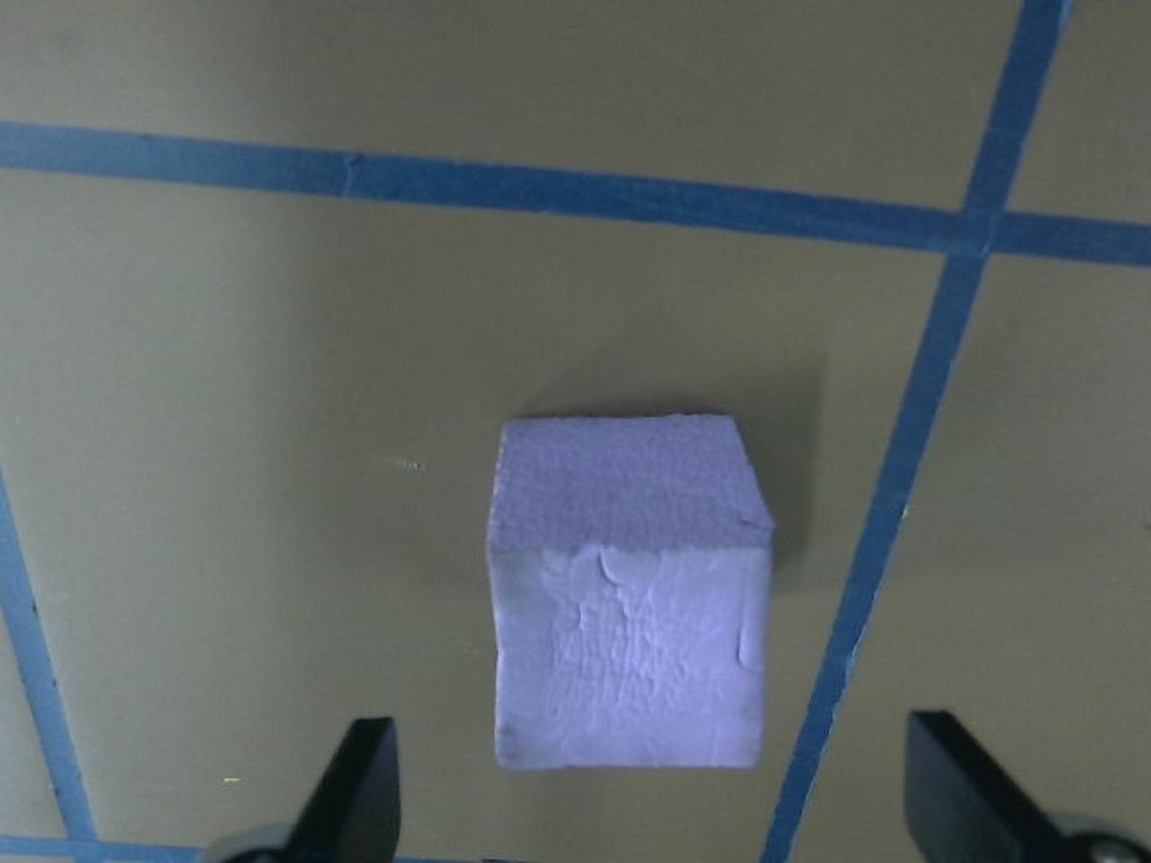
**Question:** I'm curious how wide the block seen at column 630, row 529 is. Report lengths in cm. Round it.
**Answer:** 5 centimetres

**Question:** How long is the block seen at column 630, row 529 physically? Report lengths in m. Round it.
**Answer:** 0.08 metres

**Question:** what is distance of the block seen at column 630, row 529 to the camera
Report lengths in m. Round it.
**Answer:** 0.17 metres

